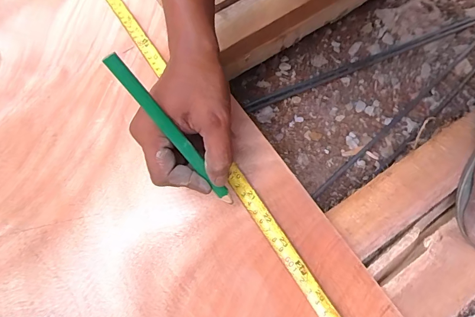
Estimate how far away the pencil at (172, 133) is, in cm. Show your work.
Edge pixels: (108, 55), (225, 195)
True span parallel to the image plane ~ 14.3 cm
Apparent span = sqrt((225 - 108)**2 + (195 - 55)**2) = 182 px
Focal length ~ 340 px
Depth = focal length * true span / apparent span = 340 * 14.3 / 182 = 26.7 cm
